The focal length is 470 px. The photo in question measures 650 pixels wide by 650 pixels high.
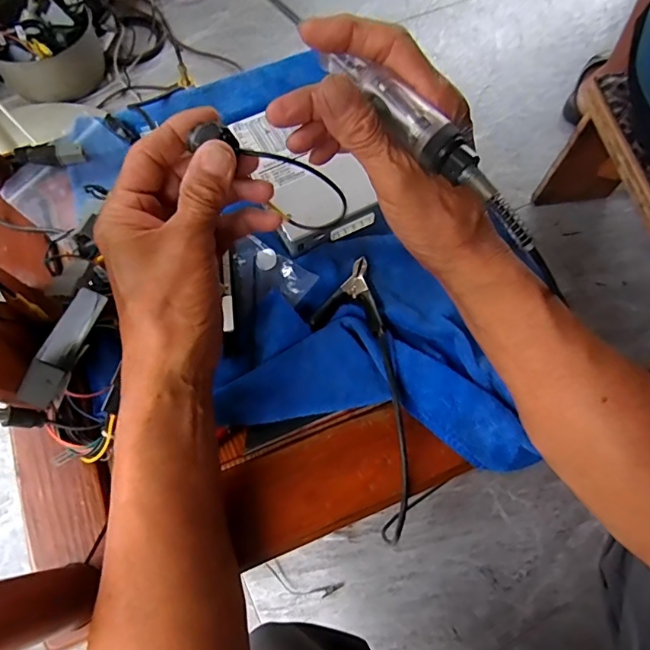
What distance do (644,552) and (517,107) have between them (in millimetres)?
964

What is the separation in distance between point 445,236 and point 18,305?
0.994 ft

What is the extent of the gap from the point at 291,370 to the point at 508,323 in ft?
0.499

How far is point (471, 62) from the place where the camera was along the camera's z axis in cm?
106.4

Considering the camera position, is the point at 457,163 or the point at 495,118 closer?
the point at 457,163

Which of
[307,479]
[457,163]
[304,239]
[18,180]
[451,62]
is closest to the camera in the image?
[457,163]

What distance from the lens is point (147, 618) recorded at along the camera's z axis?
23.7 cm

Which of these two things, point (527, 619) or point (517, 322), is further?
point (527, 619)

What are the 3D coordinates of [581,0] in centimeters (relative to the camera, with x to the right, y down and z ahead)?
(62.8, -79.6, 115.5)

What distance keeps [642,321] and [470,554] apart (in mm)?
521

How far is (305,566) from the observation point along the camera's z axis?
0.675m

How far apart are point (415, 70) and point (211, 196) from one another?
12.8cm

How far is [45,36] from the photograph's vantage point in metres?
0.879

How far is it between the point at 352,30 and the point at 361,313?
0.620 ft

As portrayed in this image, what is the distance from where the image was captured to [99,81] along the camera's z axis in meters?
1.021

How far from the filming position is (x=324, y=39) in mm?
247

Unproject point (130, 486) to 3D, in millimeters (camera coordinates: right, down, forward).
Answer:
(-100, 83, 243)

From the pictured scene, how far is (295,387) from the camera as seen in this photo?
342mm

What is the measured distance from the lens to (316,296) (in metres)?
0.378

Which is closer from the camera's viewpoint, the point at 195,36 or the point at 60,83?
the point at 60,83

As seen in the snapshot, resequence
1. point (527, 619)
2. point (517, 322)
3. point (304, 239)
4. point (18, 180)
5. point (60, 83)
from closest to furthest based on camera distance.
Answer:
1. point (517, 322)
2. point (304, 239)
3. point (18, 180)
4. point (527, 619)
5. point (60, 83)

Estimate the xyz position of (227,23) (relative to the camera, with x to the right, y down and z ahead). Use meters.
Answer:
(-0.227, -0.707, 1.103)

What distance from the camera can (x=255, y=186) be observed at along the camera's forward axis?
0.956 feet
